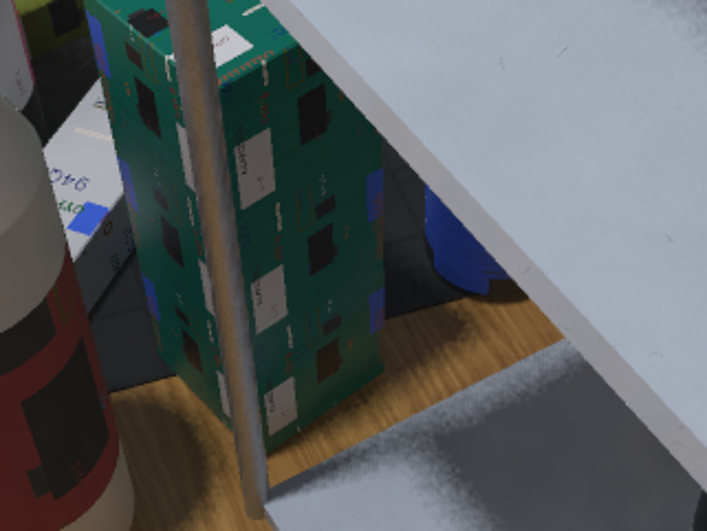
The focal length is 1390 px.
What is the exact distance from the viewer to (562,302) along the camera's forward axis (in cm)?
23.9

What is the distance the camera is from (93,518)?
499 millimetres

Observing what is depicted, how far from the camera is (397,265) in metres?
0.618

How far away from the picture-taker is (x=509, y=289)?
59.5 cm

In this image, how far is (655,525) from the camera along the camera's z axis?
52.0 centimetres

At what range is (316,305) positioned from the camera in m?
0.512

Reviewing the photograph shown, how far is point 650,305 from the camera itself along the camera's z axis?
0.235 m

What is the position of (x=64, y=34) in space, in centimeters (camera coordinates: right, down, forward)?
(-15.0, -12.1, 72.0)

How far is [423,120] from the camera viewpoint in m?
0.267

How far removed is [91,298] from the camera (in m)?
0.601
